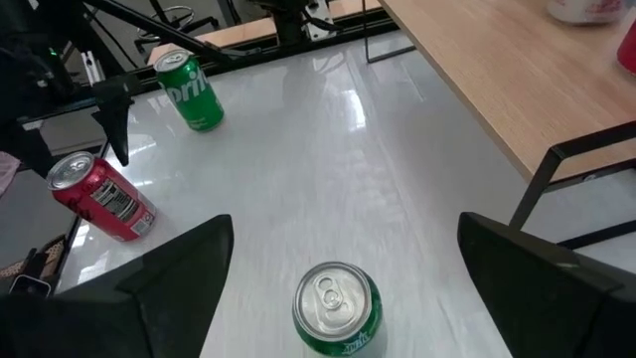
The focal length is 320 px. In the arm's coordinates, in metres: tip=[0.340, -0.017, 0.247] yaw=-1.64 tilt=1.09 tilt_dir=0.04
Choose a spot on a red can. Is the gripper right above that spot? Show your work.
Red can: at (626, 55)
Spot straight below the gripper: (374, 344)
Gap right in the picture ≈ 0.227 m
Gap up in the picture ≈ 0.187 m
Picture right, in the arm's axes = (cos(yaw), sin(yaw)) = (cos(-1.64), sin(-1.64)) = (-0.069, -0.998)
Picture up, in the arm's axes = (-sin(yaw), cos(yaw)) = (0.998, -0.069)
Move = gap right × picture right + gap up × picture up = 0.227 × (-0.069, -0.998) + 0.187 × (0.998, -0.069) = (0.171, -0.239) m
Target = tip + move = (0.340, -0.017) + (0.171, -0.239) = (0.511, -0.256) m
Length of the move = √(0.171² + (-0.239)²) = 0.294 m
Lined up (within 0.02 m)? 0.294 ≥ 0.02, so no
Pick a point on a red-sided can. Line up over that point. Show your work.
Red-sided can: at (89, 187)
Spot straight below the gripper: (374, 344)
Gap right in the picture ≈ -0.296 m
Gap up in the picture ≈ 0.170 m
Picture right, in the arm's axes = (cos(yaw), sin(yaw)) = (cos(-1.64), sin(-1.64)) = (-0.069, -0.998)
Picture up, in the arm's axes = (-sin(yaw), cos(yaw)) = (0.998, -0.069)
Move = gap right × picture right + gap up × picture up = -0.296 × (-0.069, -0.998) + 0.170 × (0.998, -0.069) = (0.190, 0.284) m
Target = tip + move = (0.340, -0.017) + (0.190, 0.284) = (0.530, 0.267) m
Length of the move = √(0.190² + 0.284²) = 0.342 m
Lined up to begin with (within 0.02 m)? 0.342 ≥ 0.02, so no
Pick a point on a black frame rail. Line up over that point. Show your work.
Black frame rail: at (619, 133)
Spot straight below the gripper: (374, 344)
Gap right in the picture ≈ 0.160 m
Gap up in the picture ≈ 0.088 m
Picture right, in the arm's axes = (cos(yaw), sin(yaw)) = (cos(-1.64), sin(-1.64)) = (-0.069, -0.998)
Picture up, in the arm's axes = (-sin(yaw), cos(yaw)) = (0.998, -0.069)
Move = gap right × picture right + gap up × picture up = 0.160 × (-0.069, -0.998) + 0.088 × (0.998, -0.069) = (0.077, -0.166) m
Target = tip + move = (0.340, -0.017) + (0.077, -0.166) = (0.417, -0.183) m
Length of the move = √(0.077² + (-0.166)²) = 0.183 m
Lined up to begin with (within 0.02 m)? 0.183 ≥ 0.02, so no
